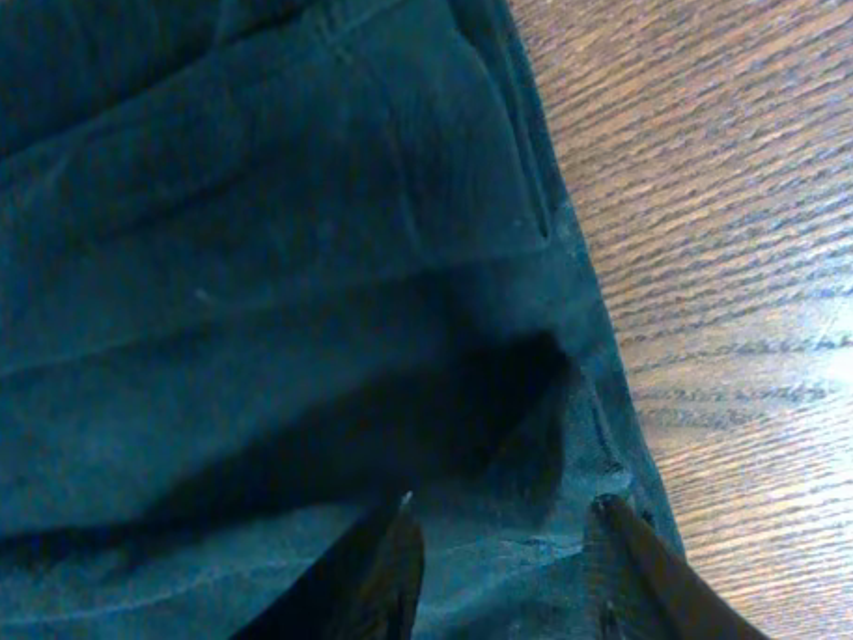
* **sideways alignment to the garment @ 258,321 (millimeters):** left 57
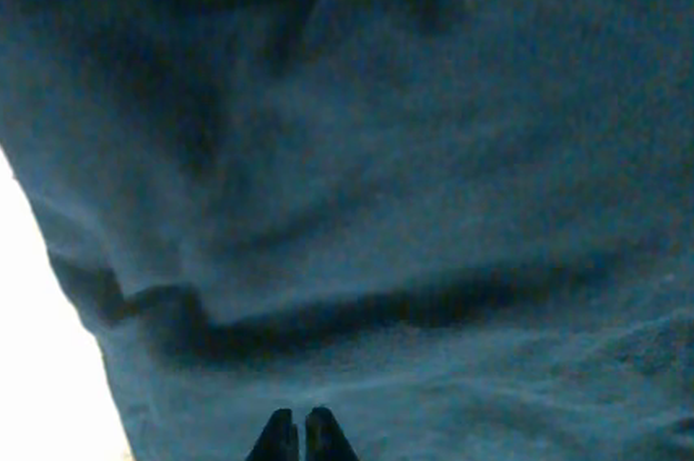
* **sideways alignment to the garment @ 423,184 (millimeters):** right 31
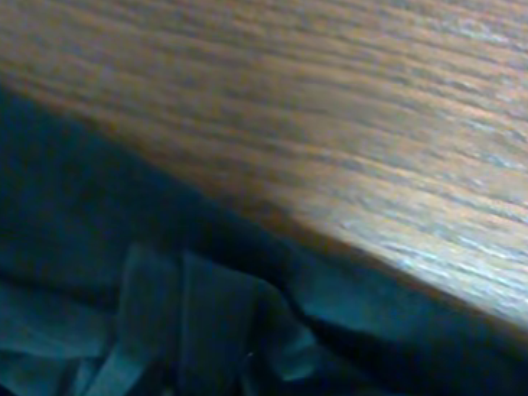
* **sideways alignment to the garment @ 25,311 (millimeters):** left 45
